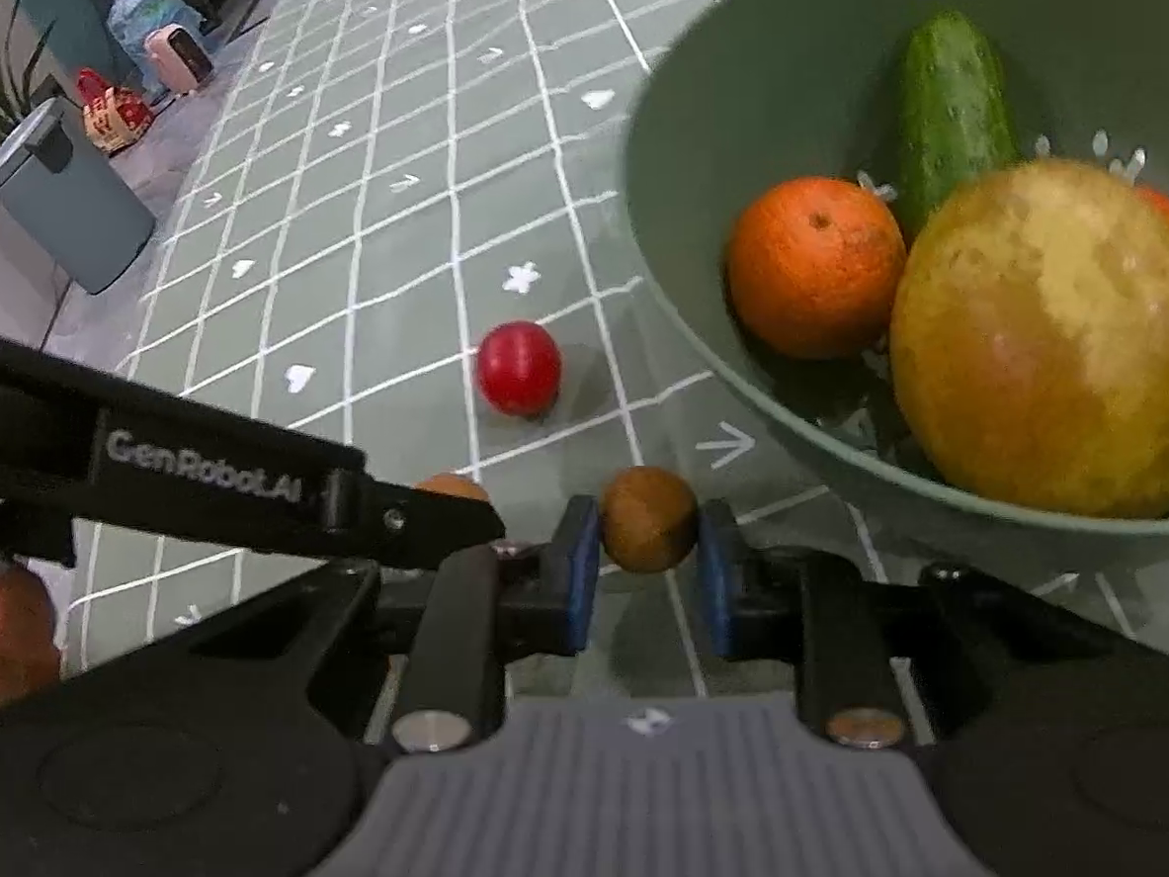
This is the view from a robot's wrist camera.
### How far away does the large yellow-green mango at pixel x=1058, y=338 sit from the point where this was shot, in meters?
Around 0.09 meters

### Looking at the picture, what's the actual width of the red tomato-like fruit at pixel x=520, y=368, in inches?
Around 1 inch

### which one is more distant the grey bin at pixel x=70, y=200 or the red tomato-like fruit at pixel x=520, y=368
The grey bin

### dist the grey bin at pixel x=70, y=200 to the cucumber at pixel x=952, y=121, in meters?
Around 1.63 meters

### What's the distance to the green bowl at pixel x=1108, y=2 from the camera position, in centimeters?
Around 18 centimeters

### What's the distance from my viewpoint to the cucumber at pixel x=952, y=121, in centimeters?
Around 18 centimeters

